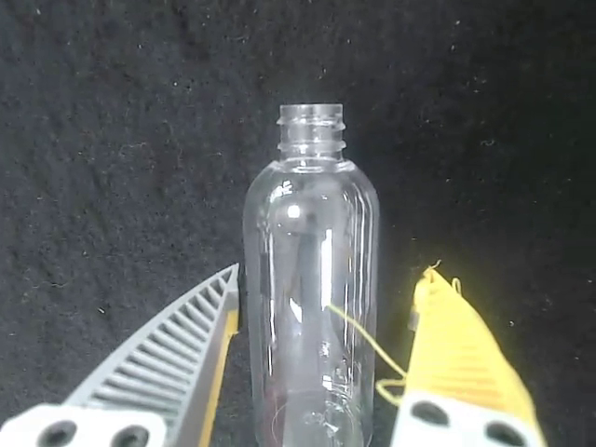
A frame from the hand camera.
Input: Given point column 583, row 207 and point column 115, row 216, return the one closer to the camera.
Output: point column 583, row 207
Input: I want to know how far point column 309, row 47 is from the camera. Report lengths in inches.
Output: 5.4
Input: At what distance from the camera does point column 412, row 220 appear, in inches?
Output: 5.7
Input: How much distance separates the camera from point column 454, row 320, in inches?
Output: 4.2
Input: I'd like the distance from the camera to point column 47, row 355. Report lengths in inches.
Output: 7.4
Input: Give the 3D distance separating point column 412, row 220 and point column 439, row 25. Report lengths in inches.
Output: 2.4
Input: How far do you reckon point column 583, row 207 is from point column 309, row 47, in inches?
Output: 4.0
